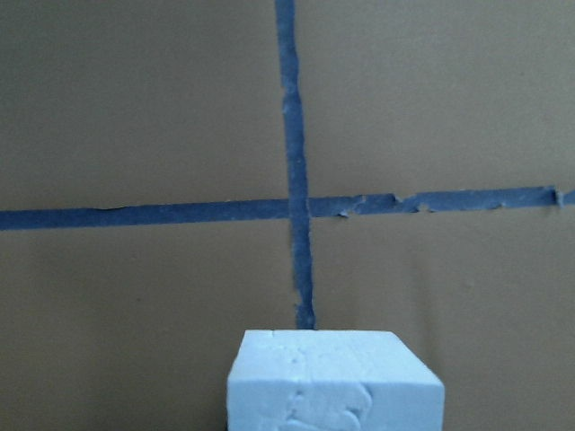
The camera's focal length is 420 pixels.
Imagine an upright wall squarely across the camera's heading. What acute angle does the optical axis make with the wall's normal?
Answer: roughly 87°
